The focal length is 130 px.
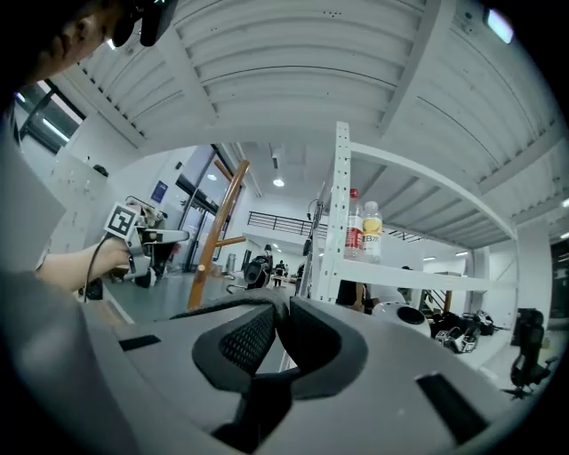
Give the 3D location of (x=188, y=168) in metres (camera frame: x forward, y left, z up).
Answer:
(3.285, 2.837, 1.842)

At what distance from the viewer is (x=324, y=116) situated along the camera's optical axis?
3.612 ft

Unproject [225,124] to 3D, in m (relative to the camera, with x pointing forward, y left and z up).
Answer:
(1.200, 0.660, 1.180)

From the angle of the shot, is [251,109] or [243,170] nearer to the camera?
[243,170]

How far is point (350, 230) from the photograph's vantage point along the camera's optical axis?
0.334 meters

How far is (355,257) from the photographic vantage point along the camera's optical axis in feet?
1.049

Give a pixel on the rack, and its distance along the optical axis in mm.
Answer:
(213, 235), 358 mm

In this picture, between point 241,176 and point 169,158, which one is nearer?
point 241,176

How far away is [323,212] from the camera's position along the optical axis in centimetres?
97.1

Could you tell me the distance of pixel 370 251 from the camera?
32.5cm

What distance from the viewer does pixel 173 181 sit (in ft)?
8.654

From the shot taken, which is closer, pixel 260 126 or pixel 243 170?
pixel 243 170

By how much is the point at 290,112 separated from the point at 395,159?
1276 millimetres

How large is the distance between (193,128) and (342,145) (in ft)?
6.175

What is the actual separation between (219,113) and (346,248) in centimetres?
198.8

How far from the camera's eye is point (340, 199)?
352mm

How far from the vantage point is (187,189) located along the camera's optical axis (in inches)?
135.90

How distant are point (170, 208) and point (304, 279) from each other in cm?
400.9
